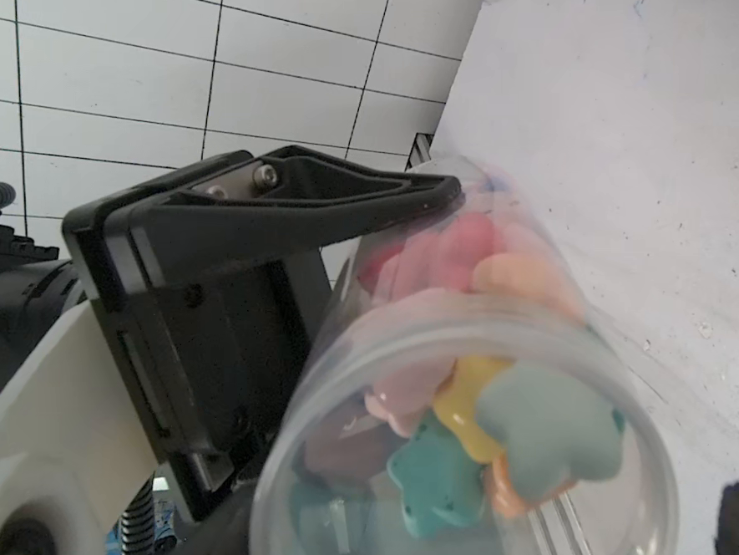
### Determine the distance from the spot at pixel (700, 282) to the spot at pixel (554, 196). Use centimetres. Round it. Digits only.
17

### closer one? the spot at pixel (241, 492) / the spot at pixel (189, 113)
spot at pixel (241, 492)

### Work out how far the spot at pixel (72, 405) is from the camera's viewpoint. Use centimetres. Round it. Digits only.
16

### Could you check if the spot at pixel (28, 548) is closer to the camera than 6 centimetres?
nope

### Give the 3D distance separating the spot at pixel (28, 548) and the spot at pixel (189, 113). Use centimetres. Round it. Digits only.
61

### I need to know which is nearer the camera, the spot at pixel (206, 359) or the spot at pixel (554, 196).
spot at pixel (206, 359)

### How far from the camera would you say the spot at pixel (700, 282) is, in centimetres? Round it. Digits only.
31

